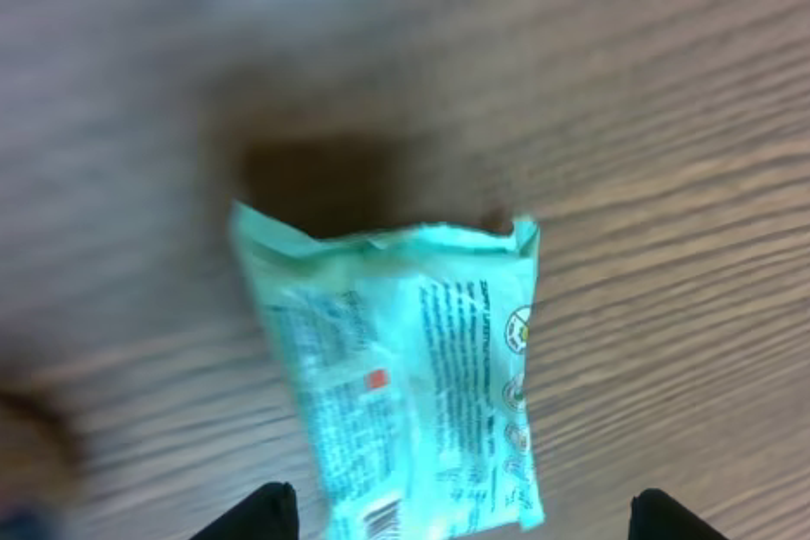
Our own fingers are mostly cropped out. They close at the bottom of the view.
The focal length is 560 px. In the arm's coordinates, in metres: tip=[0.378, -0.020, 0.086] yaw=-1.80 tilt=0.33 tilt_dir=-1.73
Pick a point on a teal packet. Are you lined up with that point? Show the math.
Teal packet: at (395, 308)
Going straight down, the gripper lands at: (394, 354)
Gap right in the picture ≈ 0.000 m
Gap up in the picture ≈ 0.013 m
Picture right, in the arm's axes = (cos(yaw), sin(yaw)) = (cos(-1.80), sin(-1.80)) = (-0.227, -0.974)
Picture up, in the arm's axes = (-sin(yaw), cos(yaw)) = (0.974, -0.227)
Move = gap right * picture right + gap up * picture up = 0.000 * (-0.227, -0.974) + 0.013 * (0.974, -0.227) = (0.013, -0.003) m
Target = tip + move = (0.378, -0.020) + (0.013, -0.003) = (0.391, -0.023) m
Length of the move = sqrt(0.013^2 + (-0.003)^2) = 0.013 m
Lined up (within 0.02 m)? 0.013 < 0.02, so yes
